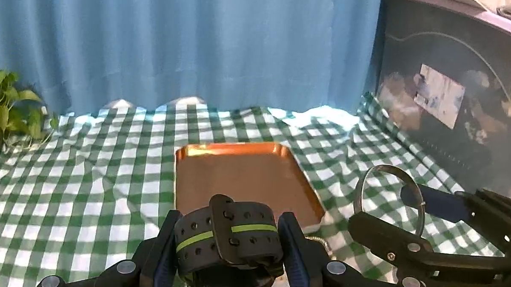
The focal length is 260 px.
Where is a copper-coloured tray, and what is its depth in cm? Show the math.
Position in the image: (261, 172)
Endpoints: (175, 172), (311, 187)
Size in the image = √((311 - 175)² + (187 - 172)²) = 137 px
Real size ≈ 27.3 cm
Depth = focal length · real size / size in the image = 260 · 27.3 / 137 = 51.8 cm
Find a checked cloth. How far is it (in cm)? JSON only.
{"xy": [69, 205], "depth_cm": 41.9}
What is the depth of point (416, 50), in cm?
53.4
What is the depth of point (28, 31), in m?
0.48
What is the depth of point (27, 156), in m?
0.52
